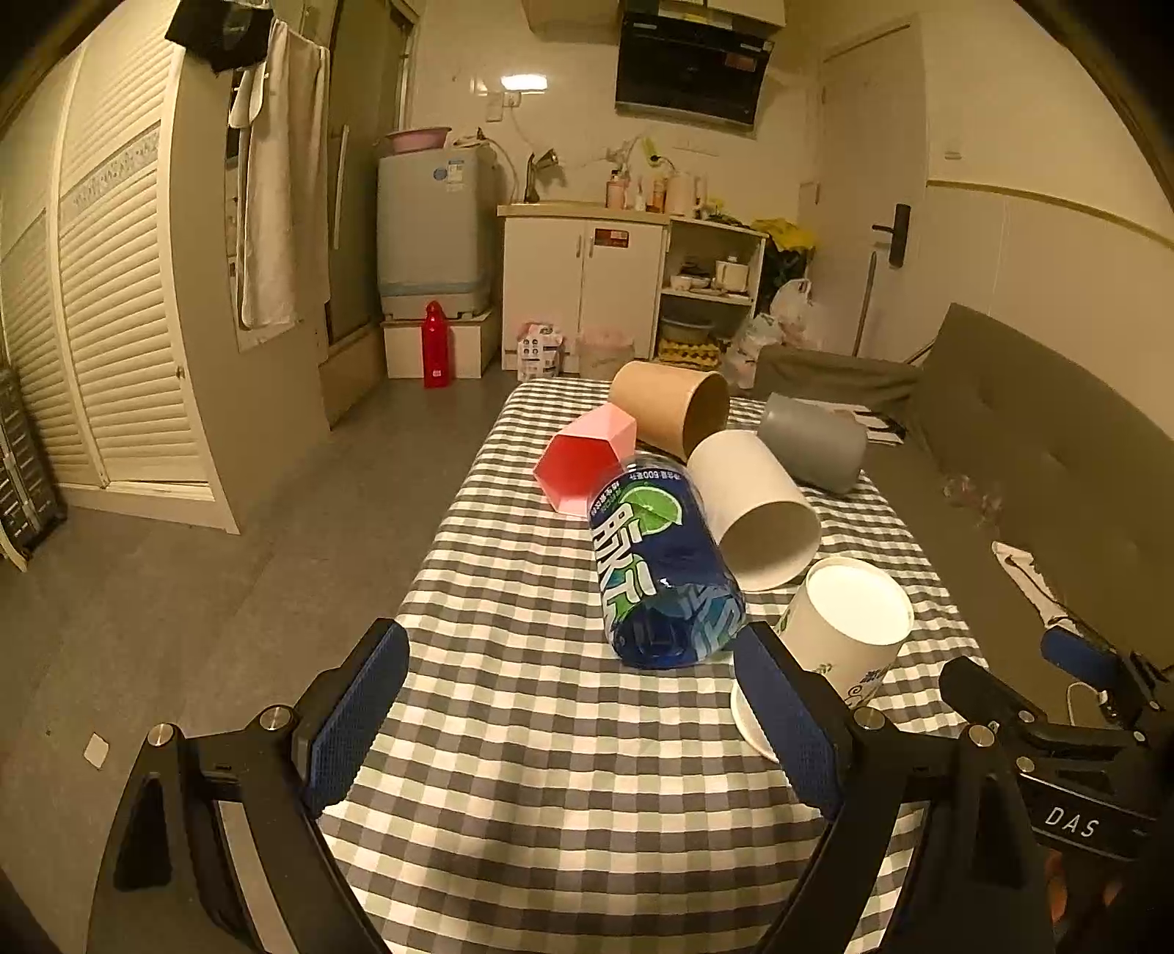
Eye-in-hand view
How far off is the brown cup at (679,405) from whoever took this picture? about 0.357 m
Could a parallel gripper set to 0.1 m close around the blue bottle? Yes or no? yes
Figure out the length of the blue bottle. about 0.109 m
